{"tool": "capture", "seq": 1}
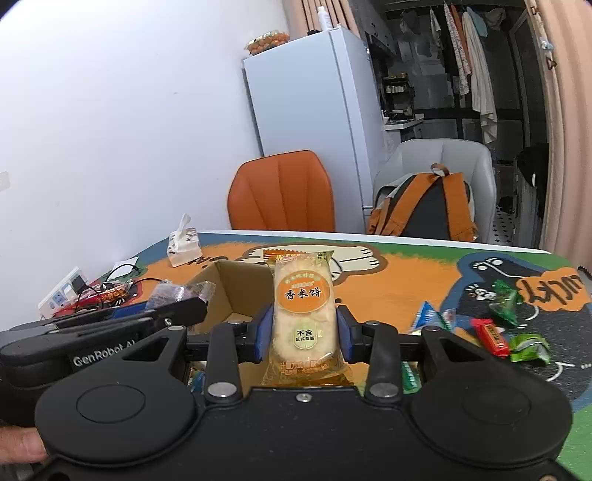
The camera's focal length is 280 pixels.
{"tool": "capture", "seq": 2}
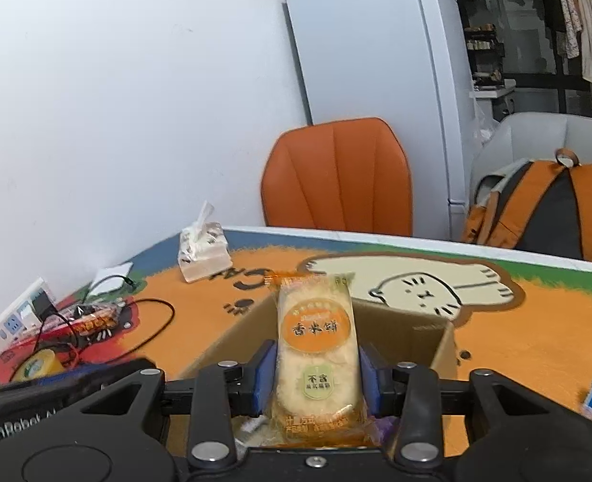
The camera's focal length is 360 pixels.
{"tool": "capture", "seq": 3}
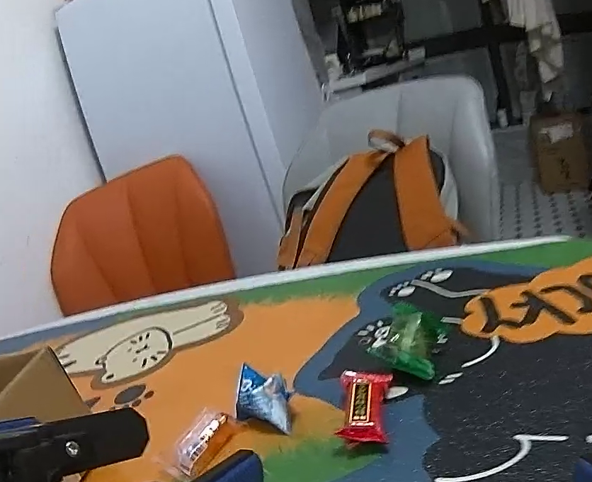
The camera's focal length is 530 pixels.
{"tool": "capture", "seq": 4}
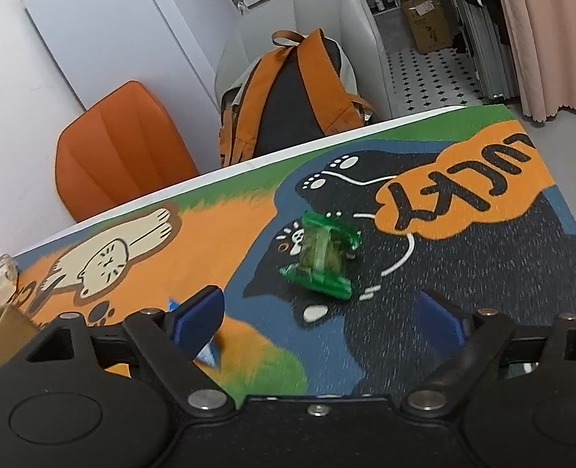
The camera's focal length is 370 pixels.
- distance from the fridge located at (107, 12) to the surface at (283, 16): 60.1 centimetres
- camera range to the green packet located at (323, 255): 24.8 centimetres
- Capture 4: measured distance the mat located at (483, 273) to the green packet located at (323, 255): 10.5 centimetres
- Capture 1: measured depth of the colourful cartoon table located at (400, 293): 41.1 centimetres
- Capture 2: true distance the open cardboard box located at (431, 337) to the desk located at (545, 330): 18.9 centimetres
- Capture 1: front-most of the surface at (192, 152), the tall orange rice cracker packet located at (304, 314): the tall orange rice cracker packet located at (304, 314)
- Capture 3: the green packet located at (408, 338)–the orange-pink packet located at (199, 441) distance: 16.3 centimetres
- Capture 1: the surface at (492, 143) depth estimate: 207.1 centimetres
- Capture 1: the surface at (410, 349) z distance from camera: 8.8 centimetres
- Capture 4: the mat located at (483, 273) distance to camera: 20.7 centimetres
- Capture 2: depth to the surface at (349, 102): 114.1 centimetres
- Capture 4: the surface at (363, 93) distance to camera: 66.0 centimetres
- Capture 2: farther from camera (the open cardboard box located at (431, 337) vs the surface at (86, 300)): the surface at (86, 300)
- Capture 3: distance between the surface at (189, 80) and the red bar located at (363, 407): 111.6 centimetres
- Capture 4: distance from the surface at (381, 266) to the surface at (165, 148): 95.6 centimetres
